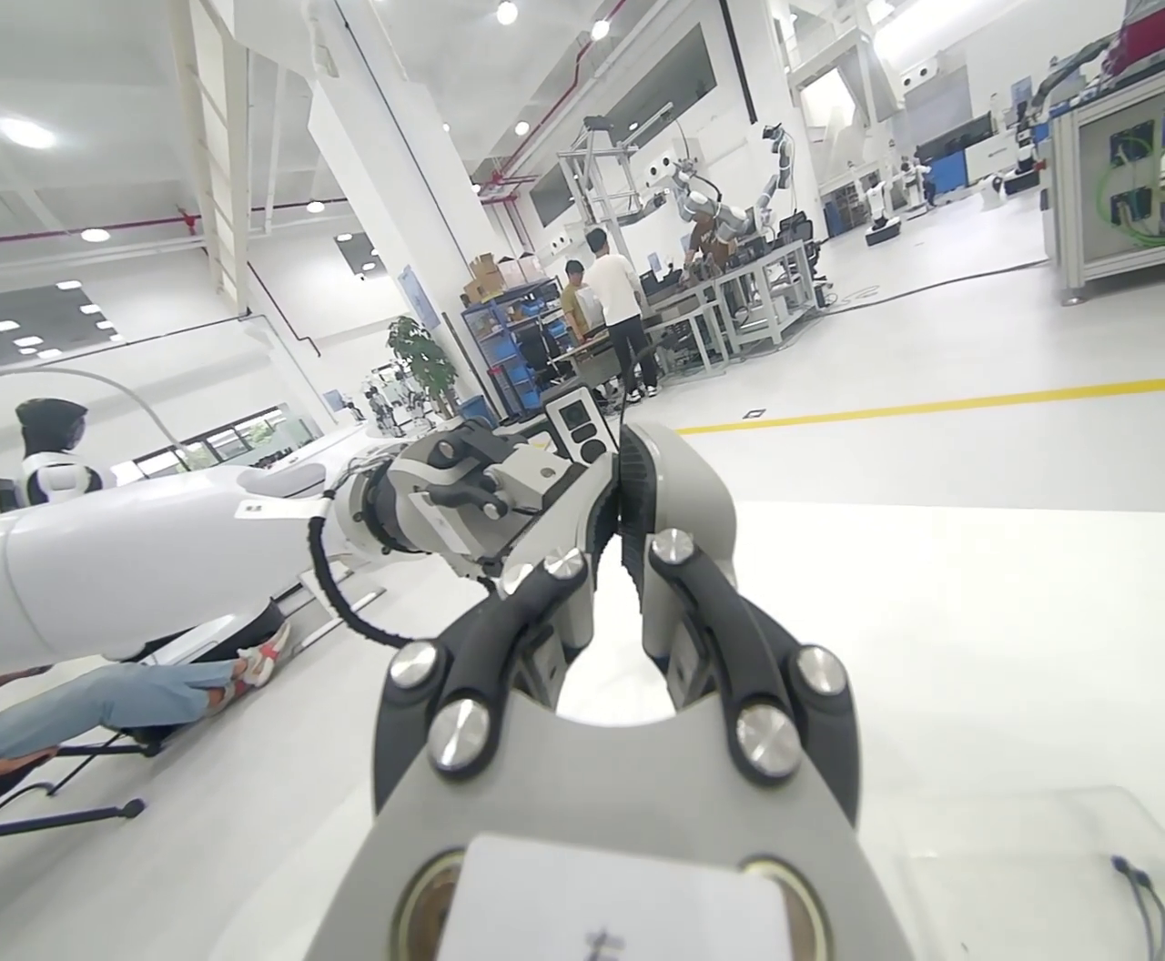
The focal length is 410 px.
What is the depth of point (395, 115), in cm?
440.7
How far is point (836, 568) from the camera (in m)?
0.387
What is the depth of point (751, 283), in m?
3.763
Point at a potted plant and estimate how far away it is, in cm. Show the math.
Pixel: (410, 341)
Opposite edges: (393, 320), (455, 399)
Apparent span = √((455 - 393)² + (399 - 320)²) = 100 px
Physical span ≈ 123.6 cm
Distance from the camera = focal length × physical span / apparent span = 410 × 123.6 / 100 = 506.8 cm
